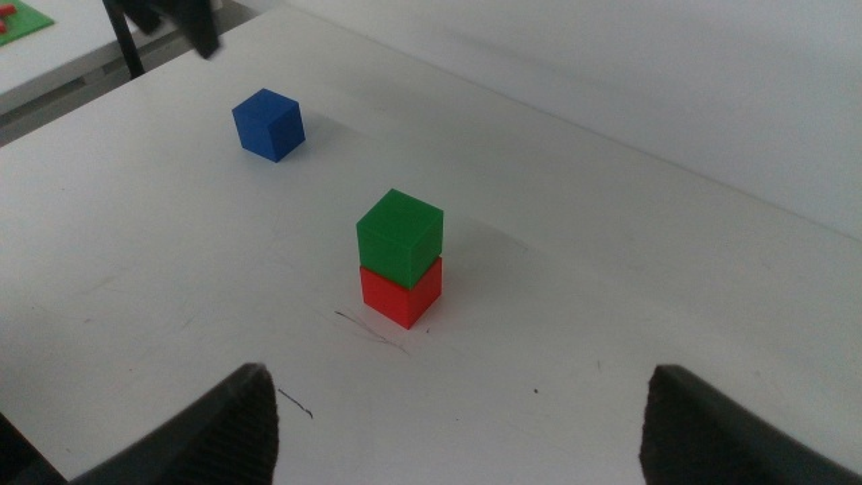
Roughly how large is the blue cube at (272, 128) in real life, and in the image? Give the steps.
Actual span ≈ 7.0 cm
Edge pixels: (250, 96), (288, 151)
Apparent span = √((288 − 250)² + (151 − 96)²) = 67 px
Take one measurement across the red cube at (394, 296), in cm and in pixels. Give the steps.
Actual span ≈ 6.8 cm
Edge pixels: (364, 300), (440, 291)
Apparent span = √((440 − 364)² + (300 − 291)²) = 77 px
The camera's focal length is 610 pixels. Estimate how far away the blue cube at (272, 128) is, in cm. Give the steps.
Distance = focal length × actual span / apparent span = 610 × 7.0 / 67 = 63.7 cm
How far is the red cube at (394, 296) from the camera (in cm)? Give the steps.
Distance = focal length × actual span / apparent span = 610 × 6.8 / 77 = 53.9 cm
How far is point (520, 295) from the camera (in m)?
0.555
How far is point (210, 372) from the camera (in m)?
0.497
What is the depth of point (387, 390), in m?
0.488
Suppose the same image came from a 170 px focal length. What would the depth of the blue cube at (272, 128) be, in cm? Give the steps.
Distance = focal length × actual span / apparent span = 170 × 7.0 / 67 = 17.8 cm
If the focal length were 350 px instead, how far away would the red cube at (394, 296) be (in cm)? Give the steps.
Distance = focal length × actual span / apparent span = 350 × 6.8 / 77 = 30.9 cm
